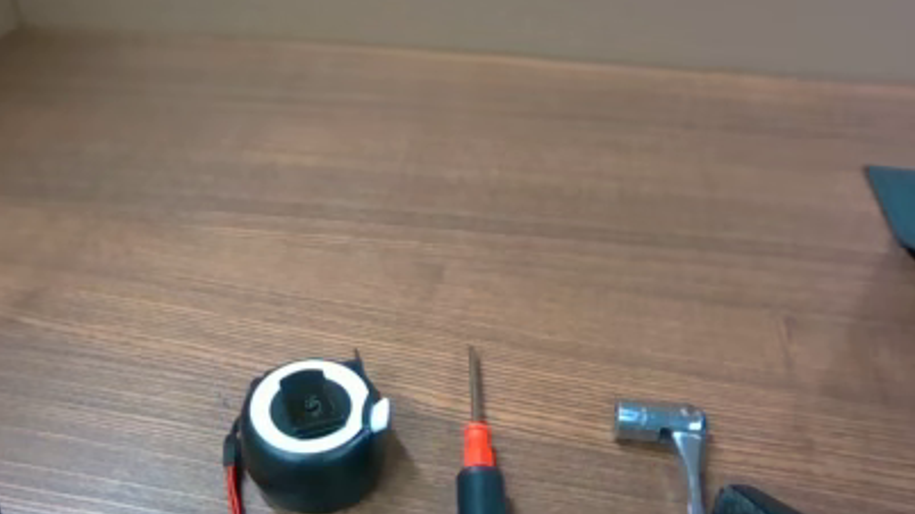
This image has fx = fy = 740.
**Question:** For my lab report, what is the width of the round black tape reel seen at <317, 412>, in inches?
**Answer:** 2.0

